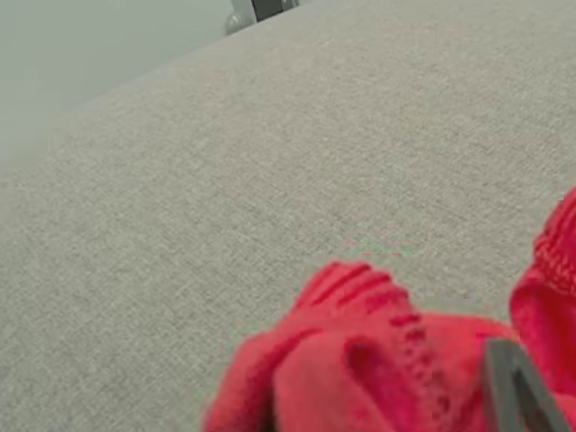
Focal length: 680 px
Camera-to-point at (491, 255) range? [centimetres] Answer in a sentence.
The depth is 23 centimetres.

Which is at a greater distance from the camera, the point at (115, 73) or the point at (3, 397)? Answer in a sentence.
The point at (115, 73), it's more distant.

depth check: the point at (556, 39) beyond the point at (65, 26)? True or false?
False.

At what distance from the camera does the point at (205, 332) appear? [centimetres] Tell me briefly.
25 centimetres.

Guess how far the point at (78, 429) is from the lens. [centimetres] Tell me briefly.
23 centimetres.

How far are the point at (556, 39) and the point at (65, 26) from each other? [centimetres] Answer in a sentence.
They're about 62 centimetres apart.

